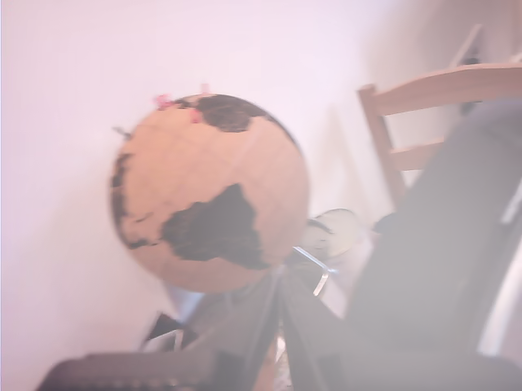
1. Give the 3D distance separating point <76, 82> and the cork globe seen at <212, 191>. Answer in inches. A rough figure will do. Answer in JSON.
{"answer_in": 11}
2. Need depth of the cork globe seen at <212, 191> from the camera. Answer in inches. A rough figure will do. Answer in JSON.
{"answer_in": 15}
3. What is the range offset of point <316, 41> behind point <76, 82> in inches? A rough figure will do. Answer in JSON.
{"answer_in": 11}
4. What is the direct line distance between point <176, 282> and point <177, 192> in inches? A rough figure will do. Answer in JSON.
{"answer_in": 5}
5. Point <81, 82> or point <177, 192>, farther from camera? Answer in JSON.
{"answer": "point <81, 82>"}
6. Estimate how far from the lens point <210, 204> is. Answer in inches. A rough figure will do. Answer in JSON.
{"answer_in": 15}
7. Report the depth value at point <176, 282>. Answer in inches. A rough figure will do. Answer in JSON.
{"answer_in": 17}
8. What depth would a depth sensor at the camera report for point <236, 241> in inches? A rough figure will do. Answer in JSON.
{"answer_in": 15}
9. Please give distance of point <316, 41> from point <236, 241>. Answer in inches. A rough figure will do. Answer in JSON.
{"answer_in": 22}
